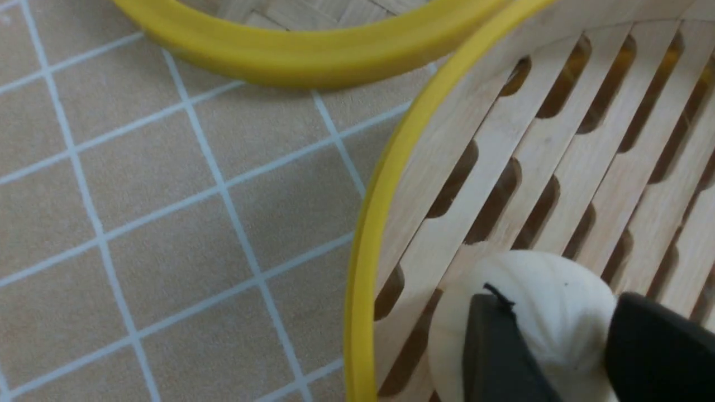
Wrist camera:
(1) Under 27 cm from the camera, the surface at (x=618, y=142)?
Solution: Yes
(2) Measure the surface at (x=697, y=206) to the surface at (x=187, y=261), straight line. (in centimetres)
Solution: 18 cm
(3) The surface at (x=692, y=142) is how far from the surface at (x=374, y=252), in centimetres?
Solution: 12 cm
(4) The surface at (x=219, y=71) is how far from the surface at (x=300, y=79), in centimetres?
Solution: 4 cm
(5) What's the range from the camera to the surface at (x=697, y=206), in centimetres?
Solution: 17 cm
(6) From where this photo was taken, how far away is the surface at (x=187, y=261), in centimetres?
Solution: 19 cm
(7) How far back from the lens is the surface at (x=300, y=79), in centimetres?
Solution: 20 cm
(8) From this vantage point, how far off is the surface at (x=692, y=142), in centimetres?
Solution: 17 cm
